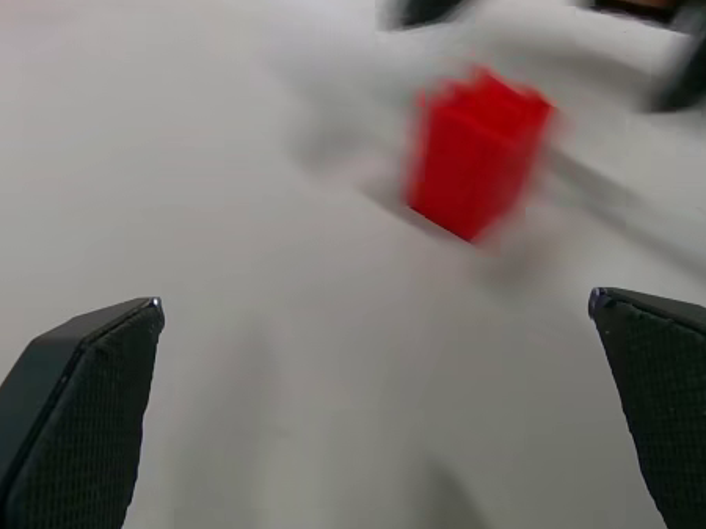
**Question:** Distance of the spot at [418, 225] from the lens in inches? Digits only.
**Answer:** 8.3

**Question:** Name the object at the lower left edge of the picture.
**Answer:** a black gripper finger

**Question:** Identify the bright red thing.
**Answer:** a block, blurred by motion

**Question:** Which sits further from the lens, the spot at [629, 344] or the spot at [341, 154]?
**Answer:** spot at [341, 154]

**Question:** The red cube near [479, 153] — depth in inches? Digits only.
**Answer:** 7.2

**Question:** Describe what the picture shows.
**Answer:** A blurry red block is on a pale, shiny surface, with two black gripper fingers at the lower sides and parts of other dark objects at the top right.

